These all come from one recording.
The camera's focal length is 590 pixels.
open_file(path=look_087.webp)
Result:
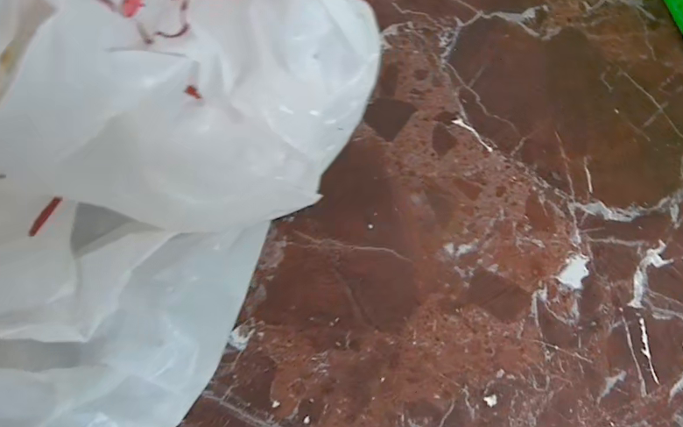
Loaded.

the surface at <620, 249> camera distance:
311 millimeters
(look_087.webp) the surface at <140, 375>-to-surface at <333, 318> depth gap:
45 millimeters
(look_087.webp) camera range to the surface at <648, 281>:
307 millimeters
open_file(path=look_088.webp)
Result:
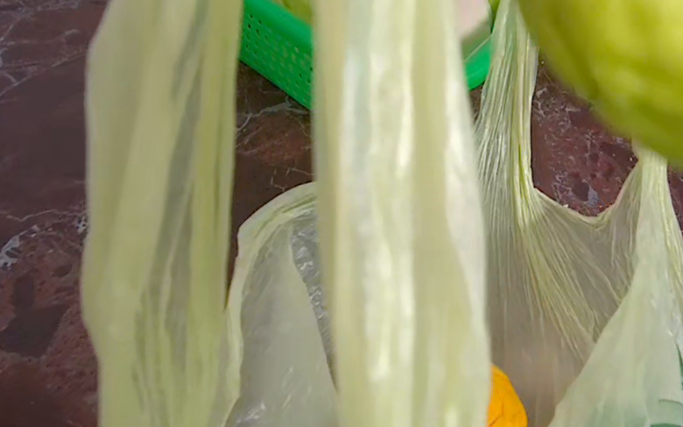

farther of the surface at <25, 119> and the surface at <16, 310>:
the surface at <25, 119>
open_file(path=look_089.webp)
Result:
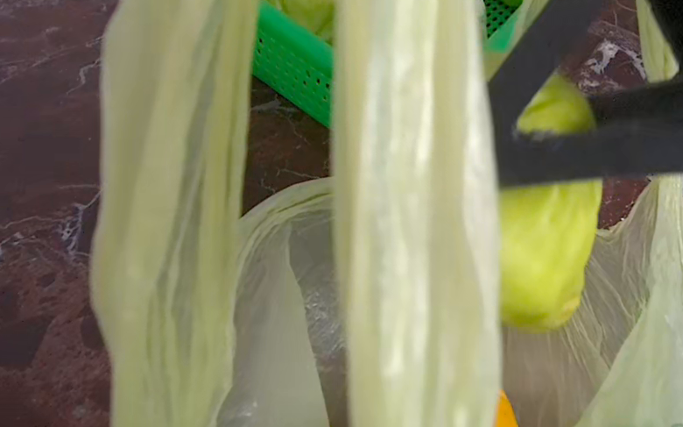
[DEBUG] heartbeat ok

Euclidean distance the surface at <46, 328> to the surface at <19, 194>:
79 millimeters
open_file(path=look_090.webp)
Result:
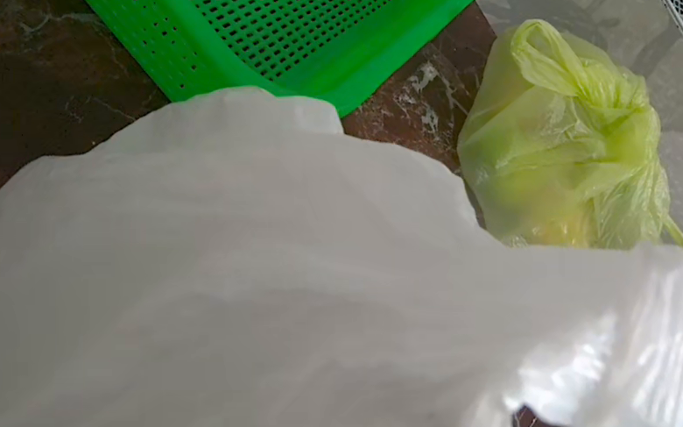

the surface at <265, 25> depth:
465 millimeters
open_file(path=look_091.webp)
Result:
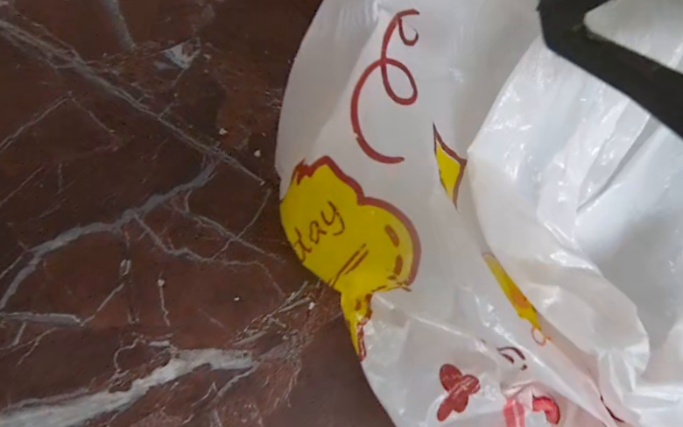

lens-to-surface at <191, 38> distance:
253 millimeters
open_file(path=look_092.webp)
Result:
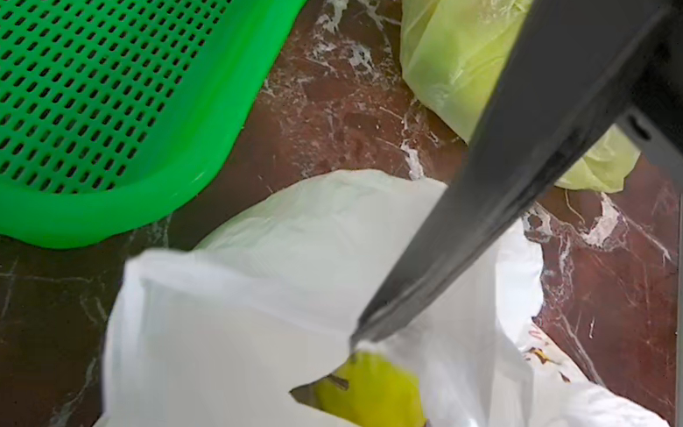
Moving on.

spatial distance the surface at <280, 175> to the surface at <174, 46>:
105 millimeters
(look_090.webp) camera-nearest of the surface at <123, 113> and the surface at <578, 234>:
the surface at <123, 113>
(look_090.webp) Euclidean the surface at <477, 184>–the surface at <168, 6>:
318 millimeters
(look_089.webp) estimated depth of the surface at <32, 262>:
348 millimeters
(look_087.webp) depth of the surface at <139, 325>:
251 millimeters
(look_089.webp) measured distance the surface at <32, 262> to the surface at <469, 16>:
336 millimeters
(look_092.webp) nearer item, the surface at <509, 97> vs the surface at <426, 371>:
the surface at <509, 97>
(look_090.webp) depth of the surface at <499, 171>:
516 millimeters
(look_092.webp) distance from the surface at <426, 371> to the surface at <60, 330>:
254 millimeters
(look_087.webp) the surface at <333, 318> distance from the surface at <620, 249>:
161 millimeters
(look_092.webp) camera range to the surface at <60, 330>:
325 millimeters
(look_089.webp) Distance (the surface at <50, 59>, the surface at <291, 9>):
156 millimeters
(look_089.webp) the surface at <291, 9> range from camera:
394 millimeters
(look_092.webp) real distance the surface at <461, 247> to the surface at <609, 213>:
450 millimeters
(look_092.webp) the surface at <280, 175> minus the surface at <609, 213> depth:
-93 millimeters
